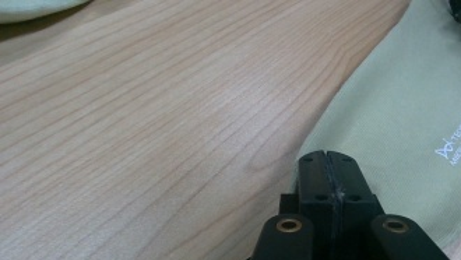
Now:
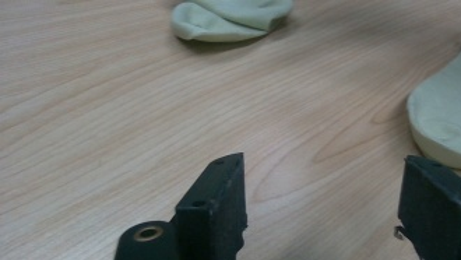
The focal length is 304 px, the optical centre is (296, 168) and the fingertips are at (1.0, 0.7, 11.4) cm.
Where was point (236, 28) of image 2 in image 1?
out of view
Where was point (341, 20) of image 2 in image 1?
out of view
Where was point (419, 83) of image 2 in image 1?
[335, 86]
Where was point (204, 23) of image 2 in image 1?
out of view
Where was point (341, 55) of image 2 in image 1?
[216, 35]
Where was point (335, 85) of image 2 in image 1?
[199, 98]
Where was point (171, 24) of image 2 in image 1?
out of view
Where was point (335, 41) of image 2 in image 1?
[208, 9]
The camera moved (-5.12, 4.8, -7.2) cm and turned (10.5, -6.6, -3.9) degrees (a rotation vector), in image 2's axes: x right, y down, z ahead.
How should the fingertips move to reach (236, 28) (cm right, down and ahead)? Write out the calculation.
Same point in image 1: out of view, so can't triangulate
Depth by eye ≈ 22.1 cm
Right of the camera = (x − centre x) × depth ÷ focal length = (236 − 296) × 22.1 ÷ 304 = -4.4 cm
Down from the camera = (y − centre y) × depth ÷ focal length = (28 − 168) × 22.1 ÷ 304 = -10.2 cm
From the fingertips = (right, down, depth) − fingertips = (-4.4, -10.2, 22.1) − (1.0, 0.7, 11.4) = (-5.4, -10.9, 10.7) cm
Would the fingertips close on that exact spot? no
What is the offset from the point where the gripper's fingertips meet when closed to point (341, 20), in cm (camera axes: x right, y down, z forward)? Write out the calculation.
Same point in image 1: out of view, so can't triangulate
Depth by eye ≈ 26.4 cm
Right of the camera = (x − centre x) × depth ÷ focal length = (341 − 296) × 26.4 ÷ 304 = 3.9 cm
Down from the camera = (y − centre y) × depth ÷ focal length = (20 − 168) × 26.4 ÷ 304 = -12.9 cm
From the fingertips = (right, down, depth) − fingertips = (3.9, -12.9, 26.4) − (1.0, 0.7, 11.4) = (2.9, -13.6, 15.0) cm
Would the fingertips close on that exact spot? no
